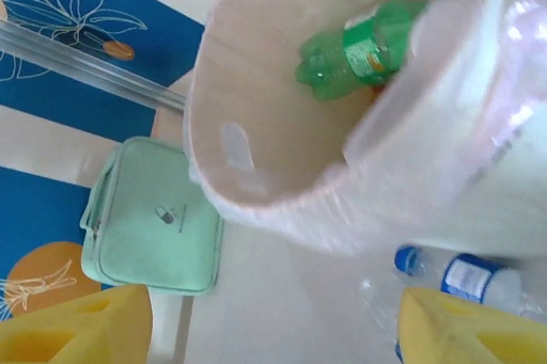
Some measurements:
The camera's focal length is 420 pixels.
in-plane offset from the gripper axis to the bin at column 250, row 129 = left: 20 millimeters, down: 72 millimeters
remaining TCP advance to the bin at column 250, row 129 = 268 millimeters
